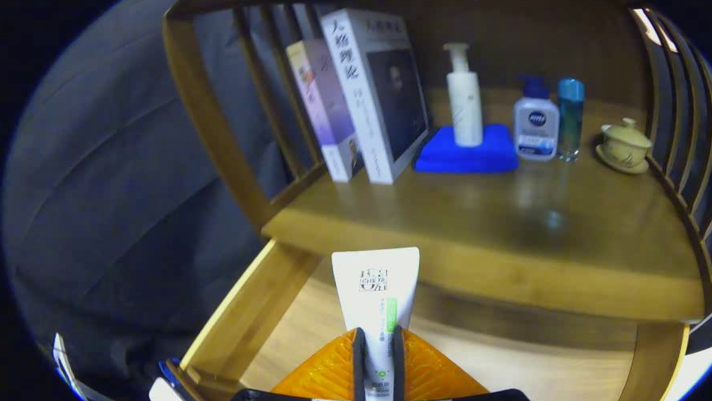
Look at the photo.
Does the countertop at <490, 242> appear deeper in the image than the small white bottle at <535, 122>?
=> Nope.
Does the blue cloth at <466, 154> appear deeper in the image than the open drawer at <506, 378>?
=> Yep.
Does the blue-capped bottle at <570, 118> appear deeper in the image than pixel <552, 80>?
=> Nope.
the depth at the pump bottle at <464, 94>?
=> About 30.5 cm from the camera.
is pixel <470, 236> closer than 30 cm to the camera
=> Yep.
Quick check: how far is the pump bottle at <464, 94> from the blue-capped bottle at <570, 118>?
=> ~15.2 cm
